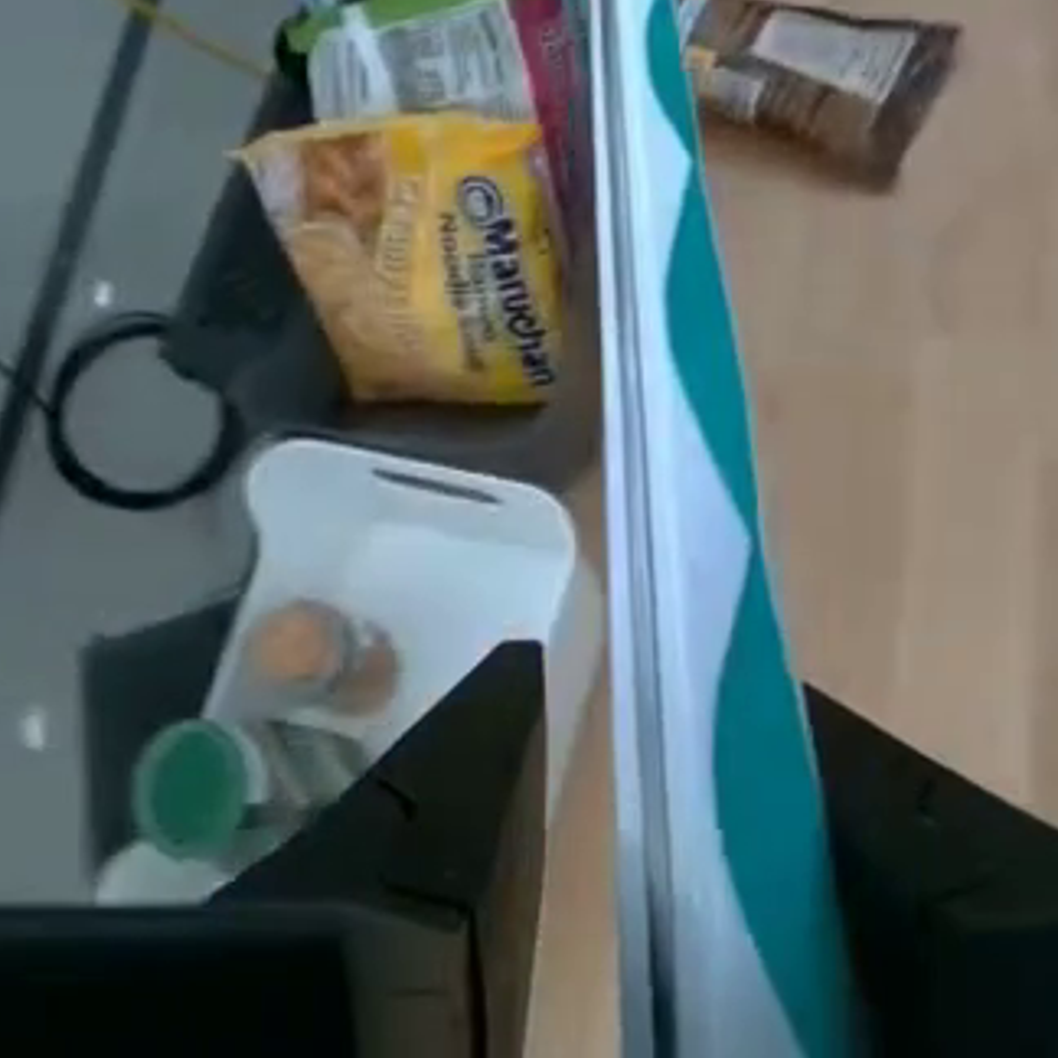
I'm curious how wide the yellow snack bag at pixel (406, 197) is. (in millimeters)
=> 106 mm
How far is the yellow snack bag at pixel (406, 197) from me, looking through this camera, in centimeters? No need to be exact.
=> 40 cm
